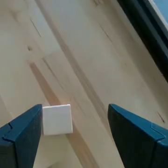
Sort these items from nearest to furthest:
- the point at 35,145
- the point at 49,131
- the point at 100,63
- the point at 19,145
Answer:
the point at 19,145 → the point at 35,145 → the point at 49,131 → the point at 100,63

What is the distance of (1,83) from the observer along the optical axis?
16.1cm

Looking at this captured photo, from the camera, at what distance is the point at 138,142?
0.243ft

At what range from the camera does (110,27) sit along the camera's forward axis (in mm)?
199

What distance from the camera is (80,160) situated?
0.17 meters

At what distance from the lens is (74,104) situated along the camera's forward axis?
0.18 meters

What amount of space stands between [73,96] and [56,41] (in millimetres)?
70

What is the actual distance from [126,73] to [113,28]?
6.1cm

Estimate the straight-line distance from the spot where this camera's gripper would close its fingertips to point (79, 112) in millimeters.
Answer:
68

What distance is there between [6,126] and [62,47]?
0.433 ft

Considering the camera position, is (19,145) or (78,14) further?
(78,14)

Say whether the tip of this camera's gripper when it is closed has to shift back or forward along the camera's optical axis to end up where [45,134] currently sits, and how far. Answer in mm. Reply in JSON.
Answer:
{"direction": "forward", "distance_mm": 55}

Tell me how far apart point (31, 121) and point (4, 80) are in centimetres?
11.1

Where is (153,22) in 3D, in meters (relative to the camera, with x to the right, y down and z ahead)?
(0.085, -0.076, 0.201)

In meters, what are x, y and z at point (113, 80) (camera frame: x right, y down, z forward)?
(0.035, -0.004, 0.190)

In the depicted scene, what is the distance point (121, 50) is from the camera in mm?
198

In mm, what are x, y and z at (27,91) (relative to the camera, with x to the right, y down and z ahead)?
(-65, 8, 167)

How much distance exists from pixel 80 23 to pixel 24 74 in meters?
0.09

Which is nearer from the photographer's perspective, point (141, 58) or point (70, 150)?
point (70, 150)

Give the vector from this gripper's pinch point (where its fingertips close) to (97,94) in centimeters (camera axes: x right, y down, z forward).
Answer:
(2.0, -0.6, 7.4)

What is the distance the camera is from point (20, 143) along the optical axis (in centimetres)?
6.1

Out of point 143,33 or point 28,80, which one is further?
point 143,33

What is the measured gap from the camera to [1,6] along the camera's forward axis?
0.568 ft

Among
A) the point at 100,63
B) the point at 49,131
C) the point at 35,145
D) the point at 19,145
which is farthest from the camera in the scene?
the point at 100,63

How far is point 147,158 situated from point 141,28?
0.18 metres

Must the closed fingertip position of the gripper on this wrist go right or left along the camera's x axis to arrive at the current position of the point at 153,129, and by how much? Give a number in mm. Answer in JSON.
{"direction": "right", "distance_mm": 36}

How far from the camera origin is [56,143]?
0.17 m
